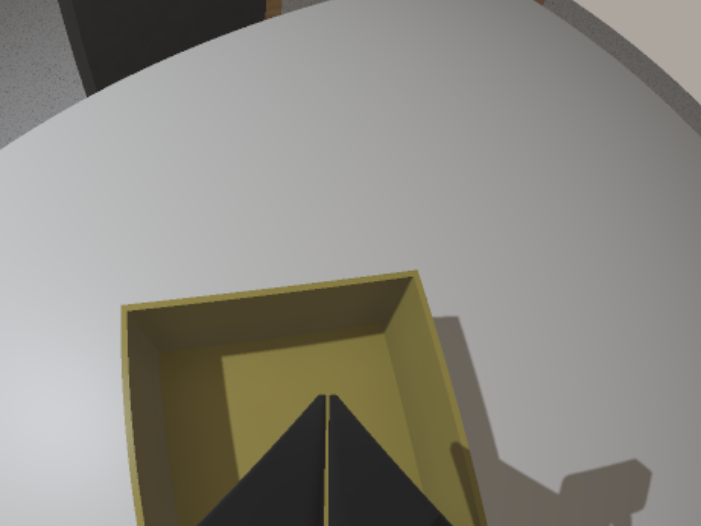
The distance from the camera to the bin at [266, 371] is 317 millimetres.
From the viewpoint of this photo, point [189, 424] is 285 millimetres away.
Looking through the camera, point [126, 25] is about 1005 millimetres away.
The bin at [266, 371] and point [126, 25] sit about 1211 millimetres from each other.
